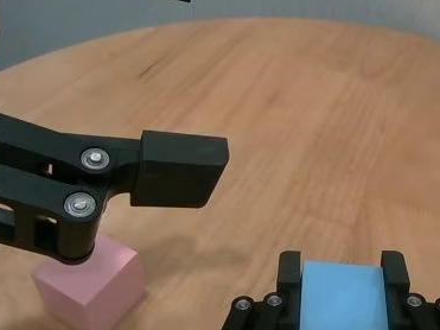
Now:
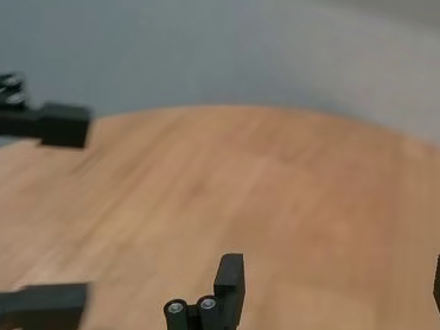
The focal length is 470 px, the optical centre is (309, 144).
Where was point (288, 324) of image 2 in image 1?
[386, 245]
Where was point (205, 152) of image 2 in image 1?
[279, 64]
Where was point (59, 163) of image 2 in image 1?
[125, 66]
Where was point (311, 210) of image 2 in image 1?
[400, 129]
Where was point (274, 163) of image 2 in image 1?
[355, 79]
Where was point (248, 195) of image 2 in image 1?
[329, 109]
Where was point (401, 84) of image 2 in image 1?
out of view
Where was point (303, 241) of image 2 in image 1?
[394, 160]
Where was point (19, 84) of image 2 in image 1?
out of view
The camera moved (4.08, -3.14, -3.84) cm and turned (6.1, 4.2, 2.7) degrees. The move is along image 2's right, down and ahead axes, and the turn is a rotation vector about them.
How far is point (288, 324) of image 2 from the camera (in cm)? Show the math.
Match in image 1: (386, 245)
Lens distortion: small
Without the rotation = (386, 245) rotated by (-6.1, -4.2, -2.7) degrees = (359, 294)
Parallax in x = 359 − 288 = 71 px
Pixels from centre = 359 − 309 = 50 px
Depth = (focal length × move right − pixels from centre × move ahead) / parallax = (470 × 4.08 − 50 × (-3.84)) / 71 = (1917.6 − (-192)) / 71 = 2109.6 / 71 = 29.7 cm
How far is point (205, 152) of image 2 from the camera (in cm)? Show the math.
Match in image 1: (279, 64)
Lens distortion: small
Without the rotation = (279, 64) rotated by (-6.1, -4.2, -2.7) degrees = (242, 117)
Parallax in x = 242 − 205 = 37 px
Pixels from centre = 242 − 309 = -67 px
Depth = (focal length × move right − pixels from centre × move ahead) / parallax = (470 × 4.08 − (-67) × (-3.84)) / 37 = (1917.6 − 257.28) / 37 = 1660.32 / 37 = 44.9 cm
